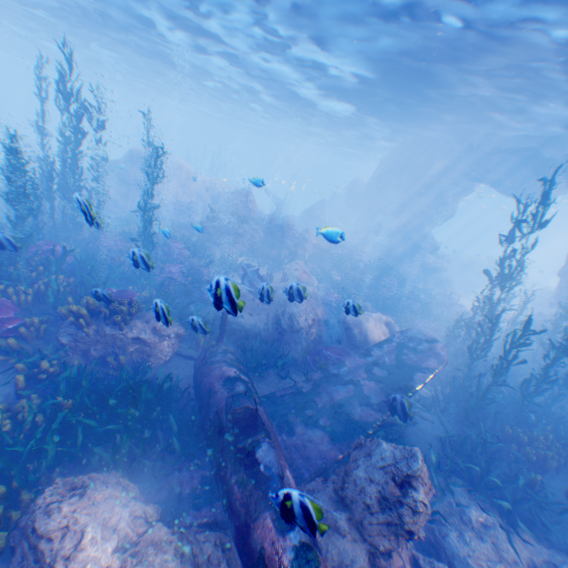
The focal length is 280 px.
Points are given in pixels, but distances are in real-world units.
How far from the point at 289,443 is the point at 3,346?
23.9 ft

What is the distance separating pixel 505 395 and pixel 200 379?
1064 cm

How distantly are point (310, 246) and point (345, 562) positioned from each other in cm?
1715

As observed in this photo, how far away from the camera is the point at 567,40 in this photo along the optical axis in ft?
31.6

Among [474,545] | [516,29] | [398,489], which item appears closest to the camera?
[398,489]

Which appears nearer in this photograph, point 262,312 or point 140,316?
point 140,316

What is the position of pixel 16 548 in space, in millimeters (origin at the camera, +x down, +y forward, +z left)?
(3722, 4004, 3772)

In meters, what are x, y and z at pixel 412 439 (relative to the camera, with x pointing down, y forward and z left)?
(4.56, 8.31, -3.75)

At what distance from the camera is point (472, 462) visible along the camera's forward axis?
7.54 metres

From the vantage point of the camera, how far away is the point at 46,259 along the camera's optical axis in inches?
378

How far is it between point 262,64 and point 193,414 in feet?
71.8

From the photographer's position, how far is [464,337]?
503 inches

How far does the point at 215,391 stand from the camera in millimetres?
6469

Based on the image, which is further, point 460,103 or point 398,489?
point 460,103

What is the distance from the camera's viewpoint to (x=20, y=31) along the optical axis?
2820cm

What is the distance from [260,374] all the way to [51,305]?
682cm

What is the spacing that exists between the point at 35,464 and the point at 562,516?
1128 cm

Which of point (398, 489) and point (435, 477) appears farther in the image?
point (435, 477)

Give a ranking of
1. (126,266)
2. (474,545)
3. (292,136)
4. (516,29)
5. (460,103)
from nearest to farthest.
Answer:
(474,545)
(516,29)
(126,266)
(460,103)
(292,136)

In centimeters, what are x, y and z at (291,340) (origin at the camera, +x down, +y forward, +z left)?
(218, 1098, -29)

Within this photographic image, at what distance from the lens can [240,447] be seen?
4.89 metres

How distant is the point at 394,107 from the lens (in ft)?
67.3

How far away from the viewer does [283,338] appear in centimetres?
1123
